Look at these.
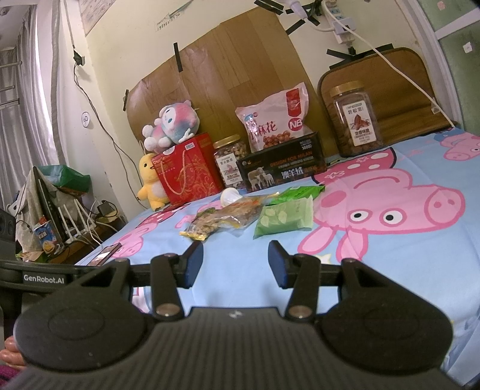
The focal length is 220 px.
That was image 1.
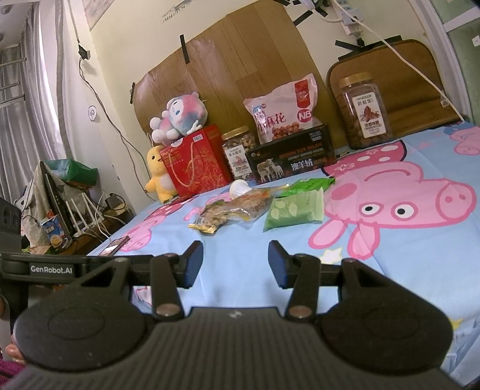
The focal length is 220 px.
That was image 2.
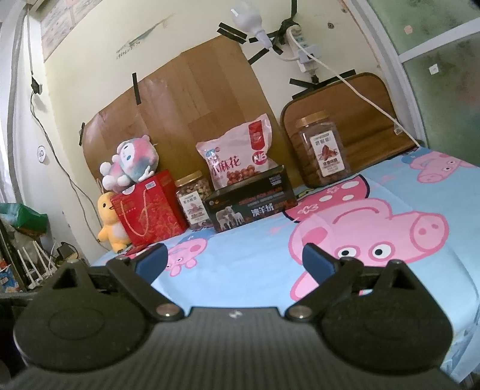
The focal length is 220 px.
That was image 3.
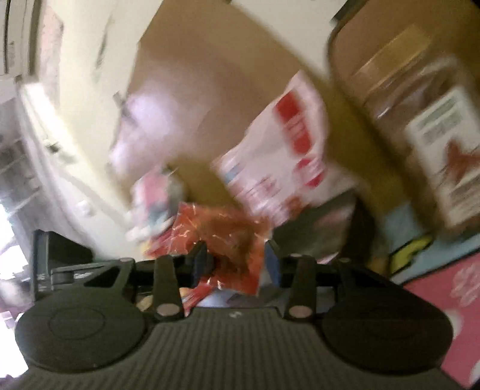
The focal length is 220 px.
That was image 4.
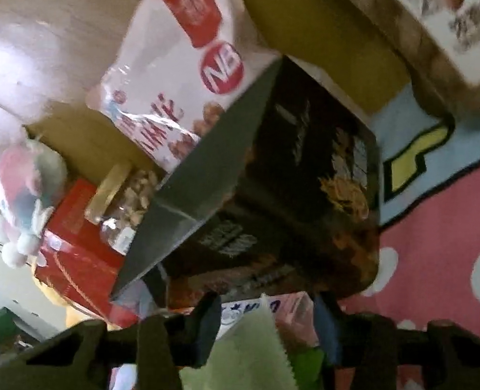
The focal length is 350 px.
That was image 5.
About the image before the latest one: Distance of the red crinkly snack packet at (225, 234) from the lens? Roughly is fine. 6 inches
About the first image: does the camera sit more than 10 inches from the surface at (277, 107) Yes
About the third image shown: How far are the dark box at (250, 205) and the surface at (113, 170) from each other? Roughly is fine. 19 inches
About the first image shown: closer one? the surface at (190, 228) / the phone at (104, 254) The surface at (190, 228)
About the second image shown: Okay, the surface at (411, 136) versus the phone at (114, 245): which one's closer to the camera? The surface at (411, 136)
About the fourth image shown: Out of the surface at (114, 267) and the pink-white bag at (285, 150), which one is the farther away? The pink-white bag at (285, 150)
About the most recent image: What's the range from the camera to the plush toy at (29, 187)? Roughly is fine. 17 inches
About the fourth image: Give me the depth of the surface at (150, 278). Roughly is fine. 3 inches
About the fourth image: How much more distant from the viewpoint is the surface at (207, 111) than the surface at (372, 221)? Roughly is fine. 8 inches
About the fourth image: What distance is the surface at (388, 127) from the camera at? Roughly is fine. 5 inches
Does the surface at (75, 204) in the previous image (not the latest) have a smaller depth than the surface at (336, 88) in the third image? No
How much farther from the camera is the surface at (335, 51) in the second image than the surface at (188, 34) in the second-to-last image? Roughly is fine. 7 inches
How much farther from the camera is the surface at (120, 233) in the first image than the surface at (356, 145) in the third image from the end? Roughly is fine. 5 inches
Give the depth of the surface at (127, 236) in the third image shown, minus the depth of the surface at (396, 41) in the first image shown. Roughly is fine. 12 inches
